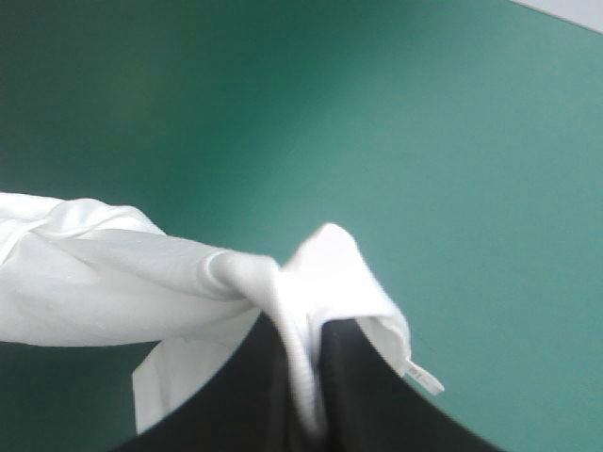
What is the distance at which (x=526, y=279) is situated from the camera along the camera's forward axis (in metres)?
0.401

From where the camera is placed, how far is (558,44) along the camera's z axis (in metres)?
0.497

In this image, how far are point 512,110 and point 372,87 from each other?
139 mm

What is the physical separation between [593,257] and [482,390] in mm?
157

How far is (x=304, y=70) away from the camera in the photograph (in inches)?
18.48

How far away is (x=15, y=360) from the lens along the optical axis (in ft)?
1.168

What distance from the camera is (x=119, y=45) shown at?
0.467 metres

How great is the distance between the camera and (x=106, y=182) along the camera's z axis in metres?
0.413

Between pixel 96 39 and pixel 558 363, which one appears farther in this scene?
pixel 96 39

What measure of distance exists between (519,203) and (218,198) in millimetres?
273

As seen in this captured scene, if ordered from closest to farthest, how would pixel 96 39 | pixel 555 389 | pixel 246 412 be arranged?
pixel 246 412, pixel 555 389, pixel 96 39

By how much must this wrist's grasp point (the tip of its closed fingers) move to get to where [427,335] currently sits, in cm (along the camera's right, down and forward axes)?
(10.1, 7.5, 25.7)

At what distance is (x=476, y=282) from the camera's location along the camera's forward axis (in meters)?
0.397

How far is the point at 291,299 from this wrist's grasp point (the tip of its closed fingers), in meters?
0.016

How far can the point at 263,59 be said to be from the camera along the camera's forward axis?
471 millimetres

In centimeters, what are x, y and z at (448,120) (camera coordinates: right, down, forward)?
(14.4, -8.2, 45.7)

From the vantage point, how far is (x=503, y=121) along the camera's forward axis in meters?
0.459

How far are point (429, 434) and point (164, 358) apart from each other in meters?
0.321

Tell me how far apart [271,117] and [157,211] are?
13.8cm

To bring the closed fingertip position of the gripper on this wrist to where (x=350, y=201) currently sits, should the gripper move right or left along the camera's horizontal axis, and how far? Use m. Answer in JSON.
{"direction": "right", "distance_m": 0.044}

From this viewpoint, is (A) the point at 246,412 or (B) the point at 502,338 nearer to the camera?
(A) the point at 246,412

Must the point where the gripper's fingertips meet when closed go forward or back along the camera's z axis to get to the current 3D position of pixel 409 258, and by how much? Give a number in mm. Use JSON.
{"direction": "forward", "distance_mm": 280}

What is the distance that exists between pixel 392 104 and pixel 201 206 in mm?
211

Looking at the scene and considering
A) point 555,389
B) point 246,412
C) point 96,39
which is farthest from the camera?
point 96,39

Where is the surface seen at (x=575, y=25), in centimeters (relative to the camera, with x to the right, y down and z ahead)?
(29.7, -19.3, 50.8)

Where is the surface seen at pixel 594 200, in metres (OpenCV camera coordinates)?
(0.270, -0.004, 0.432)

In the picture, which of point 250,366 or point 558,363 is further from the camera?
point 558,363
